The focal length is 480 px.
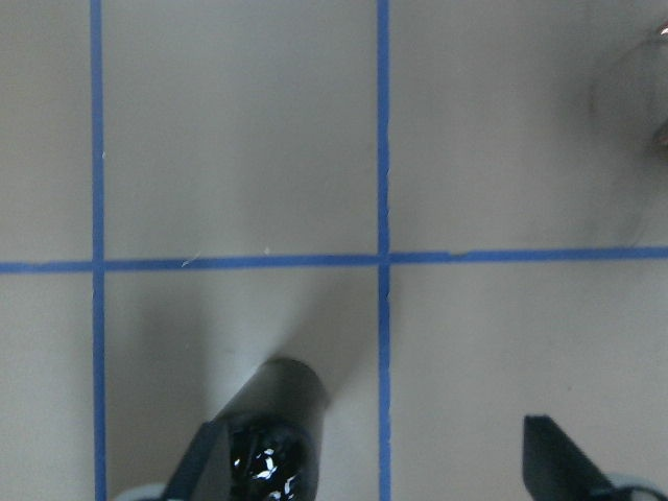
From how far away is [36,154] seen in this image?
411 mm

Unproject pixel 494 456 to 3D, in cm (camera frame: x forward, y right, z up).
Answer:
(40.0, 12.8, -17.4)

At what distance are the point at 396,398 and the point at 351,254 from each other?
12.6 cm

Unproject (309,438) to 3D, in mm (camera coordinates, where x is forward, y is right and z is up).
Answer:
(263, -17, -104)

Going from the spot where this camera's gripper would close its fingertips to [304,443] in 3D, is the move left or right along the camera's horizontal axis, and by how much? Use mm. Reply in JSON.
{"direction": "left", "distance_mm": 30}

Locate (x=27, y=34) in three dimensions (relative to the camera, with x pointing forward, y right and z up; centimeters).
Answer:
(41.1, -26.8, 18.3)

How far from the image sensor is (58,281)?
41.1cm

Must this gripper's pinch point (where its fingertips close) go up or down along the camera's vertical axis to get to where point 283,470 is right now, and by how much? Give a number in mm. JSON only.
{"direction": "down", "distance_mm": 51}

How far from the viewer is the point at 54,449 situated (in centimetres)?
41.1

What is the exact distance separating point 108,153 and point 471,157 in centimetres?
30.6

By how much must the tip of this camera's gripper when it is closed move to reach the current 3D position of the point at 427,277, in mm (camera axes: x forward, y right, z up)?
(242, 62, 35)

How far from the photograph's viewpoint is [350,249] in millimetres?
404

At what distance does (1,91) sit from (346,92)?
0.296 m

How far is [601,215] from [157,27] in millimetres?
404

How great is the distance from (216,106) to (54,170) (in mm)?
149

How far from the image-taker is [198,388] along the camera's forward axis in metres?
0.407

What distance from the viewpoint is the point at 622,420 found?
0.397 m

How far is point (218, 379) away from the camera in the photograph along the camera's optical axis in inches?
16.02

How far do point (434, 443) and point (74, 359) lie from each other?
0.313 meters

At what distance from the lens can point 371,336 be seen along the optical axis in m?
0.403

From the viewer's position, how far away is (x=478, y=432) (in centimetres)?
40.1

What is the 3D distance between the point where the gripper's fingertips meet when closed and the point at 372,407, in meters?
0.255
